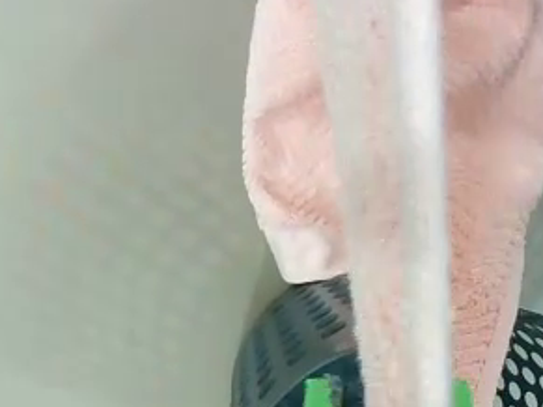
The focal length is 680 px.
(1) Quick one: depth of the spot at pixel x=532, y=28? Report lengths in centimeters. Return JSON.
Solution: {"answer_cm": 42.9}
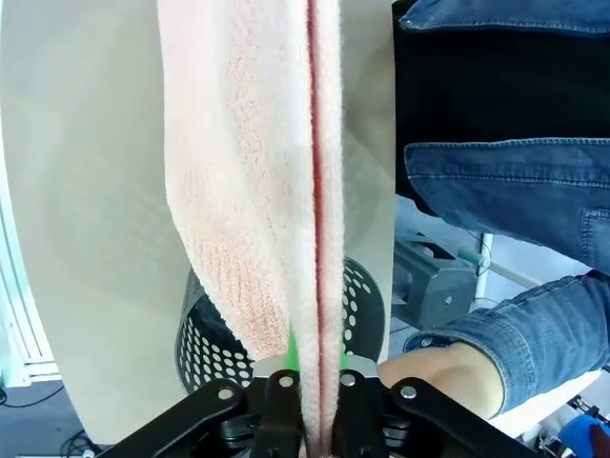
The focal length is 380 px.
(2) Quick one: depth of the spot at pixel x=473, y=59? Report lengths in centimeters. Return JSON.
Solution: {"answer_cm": 40.4}
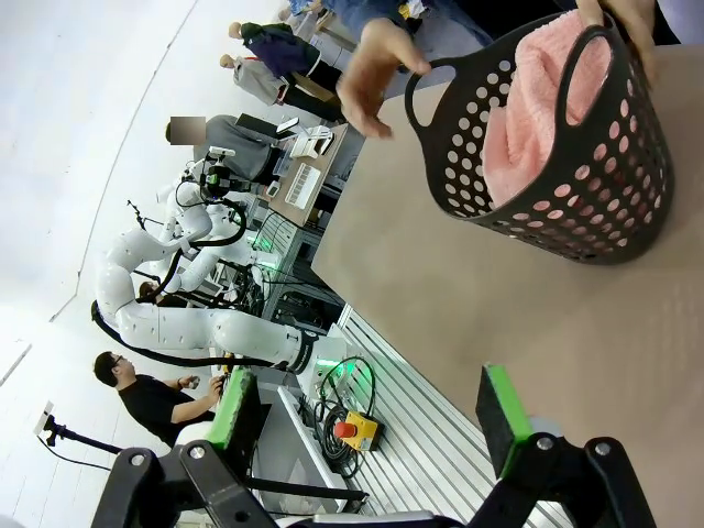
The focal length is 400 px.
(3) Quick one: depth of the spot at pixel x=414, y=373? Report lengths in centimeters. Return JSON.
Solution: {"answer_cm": 86.4}
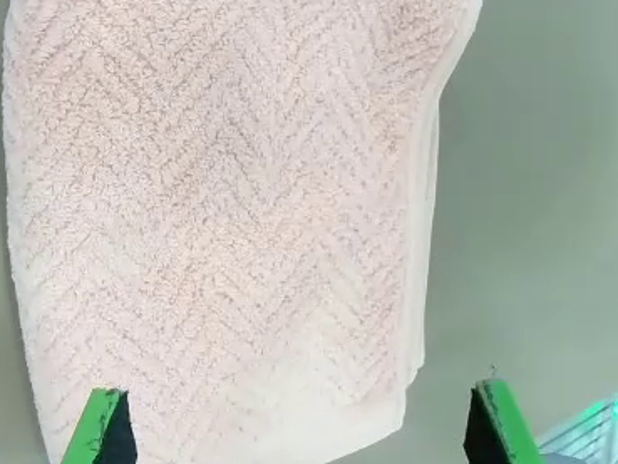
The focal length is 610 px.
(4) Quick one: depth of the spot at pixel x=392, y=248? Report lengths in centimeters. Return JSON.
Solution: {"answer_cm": 30.7}
